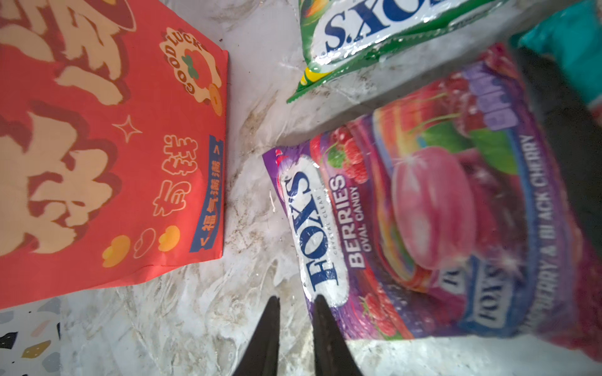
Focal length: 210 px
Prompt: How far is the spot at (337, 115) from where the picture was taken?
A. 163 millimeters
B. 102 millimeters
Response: A. 163 millimeters

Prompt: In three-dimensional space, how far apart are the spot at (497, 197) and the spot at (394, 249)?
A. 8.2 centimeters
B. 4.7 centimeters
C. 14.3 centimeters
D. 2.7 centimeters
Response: B. 4.7 centimeters

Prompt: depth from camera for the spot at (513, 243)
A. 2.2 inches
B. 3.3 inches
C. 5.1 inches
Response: B. 3.3 inches

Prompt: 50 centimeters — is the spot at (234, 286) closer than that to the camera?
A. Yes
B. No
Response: A. Yes

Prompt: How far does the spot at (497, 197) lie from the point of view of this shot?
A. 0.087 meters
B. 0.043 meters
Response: A. 0.087 meters

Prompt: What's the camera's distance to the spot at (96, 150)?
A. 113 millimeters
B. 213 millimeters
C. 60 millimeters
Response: A. 113 millimeters

